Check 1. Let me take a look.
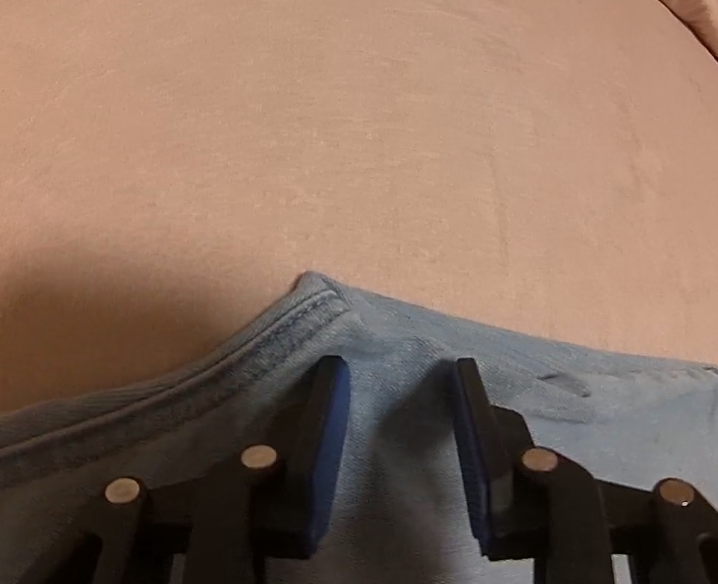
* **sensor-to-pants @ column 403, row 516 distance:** 11.3 centimeters
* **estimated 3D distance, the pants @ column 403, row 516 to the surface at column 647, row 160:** 26.3 centimeters
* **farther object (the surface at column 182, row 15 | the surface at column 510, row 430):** the surface at column 182, row 15
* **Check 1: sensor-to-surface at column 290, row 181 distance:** 13.5 centimeters
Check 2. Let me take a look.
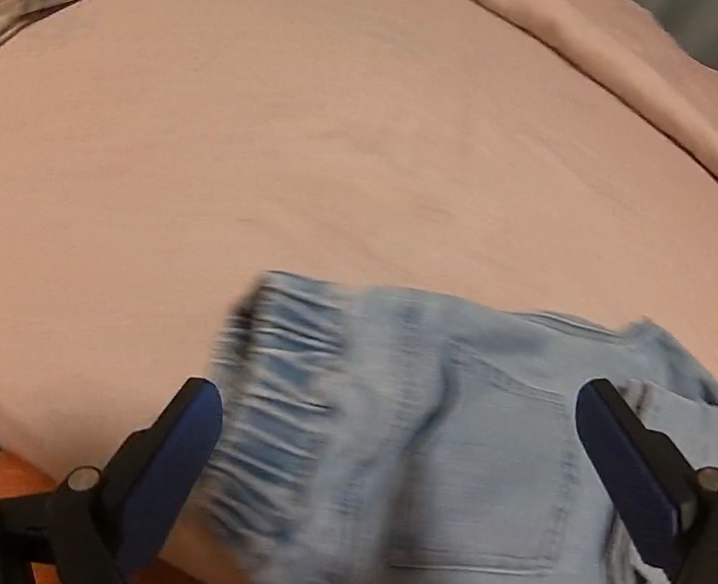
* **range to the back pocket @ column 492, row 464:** 19.9 centimeters
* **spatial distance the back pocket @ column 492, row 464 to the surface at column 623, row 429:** 13.0 centimeters
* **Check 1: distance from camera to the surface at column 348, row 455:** 11.2 centimeters
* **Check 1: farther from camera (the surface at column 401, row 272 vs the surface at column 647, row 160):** the surface at column 647, row 160
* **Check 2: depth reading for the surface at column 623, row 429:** 8.0 centimeters
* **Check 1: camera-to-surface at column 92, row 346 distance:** 9.9 centimeters
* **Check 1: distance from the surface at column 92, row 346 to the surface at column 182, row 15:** 11.7 centimeters
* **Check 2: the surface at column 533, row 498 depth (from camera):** 20.0 centimeters
